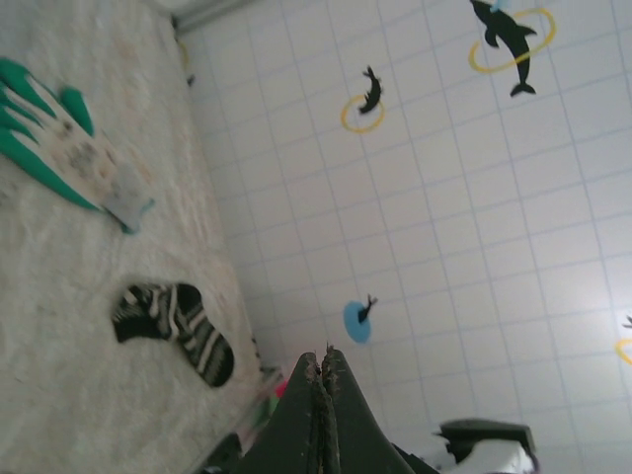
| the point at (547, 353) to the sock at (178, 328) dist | 24.2in. |
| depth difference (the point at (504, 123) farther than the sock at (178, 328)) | 5.3in. |
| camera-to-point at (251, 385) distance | 27.0in. |
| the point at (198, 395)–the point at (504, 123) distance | 25.6in. |
